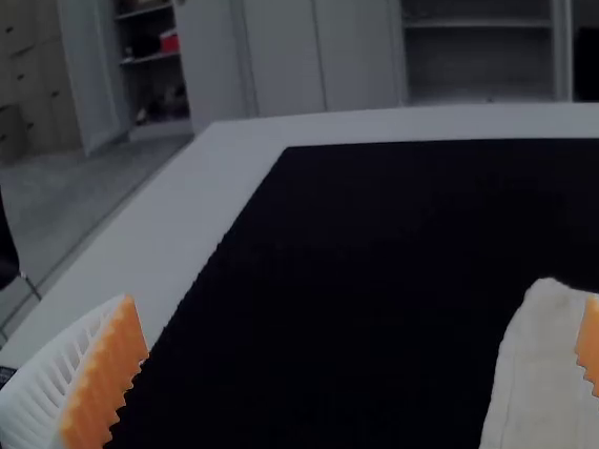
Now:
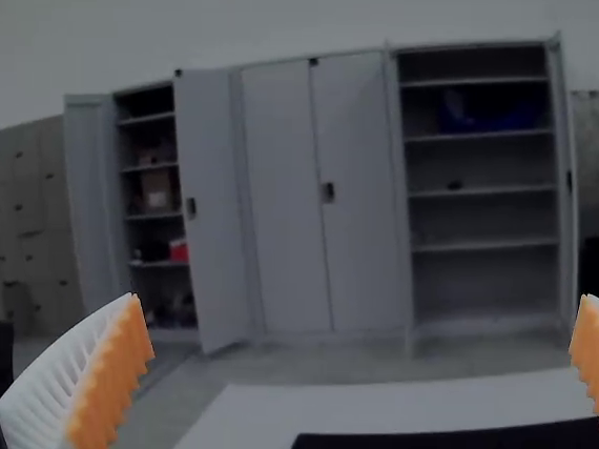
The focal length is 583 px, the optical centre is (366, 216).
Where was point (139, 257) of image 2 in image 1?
[130, 54]
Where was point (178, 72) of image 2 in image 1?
out of view
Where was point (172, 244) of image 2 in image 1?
[163, 36]
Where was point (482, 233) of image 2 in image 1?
[475, 12]
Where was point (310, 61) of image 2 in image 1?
out of view
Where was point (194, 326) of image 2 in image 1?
[187, 115]
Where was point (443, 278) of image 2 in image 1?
[436, 54]
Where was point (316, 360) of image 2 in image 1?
hidden
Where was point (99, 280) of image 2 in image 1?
[90, 82]
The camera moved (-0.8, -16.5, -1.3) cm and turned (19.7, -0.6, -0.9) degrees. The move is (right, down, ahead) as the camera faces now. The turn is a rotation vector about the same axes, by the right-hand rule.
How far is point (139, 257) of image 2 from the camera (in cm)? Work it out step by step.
In image 1: (130, 54)
Lens distortion: too large to triangulate
Depth by eye ≈ 387.9 cm
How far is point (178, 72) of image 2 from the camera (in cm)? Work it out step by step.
In image 1: out of view, so can't triangulate
Depth by eye ≈ 319.8 cm
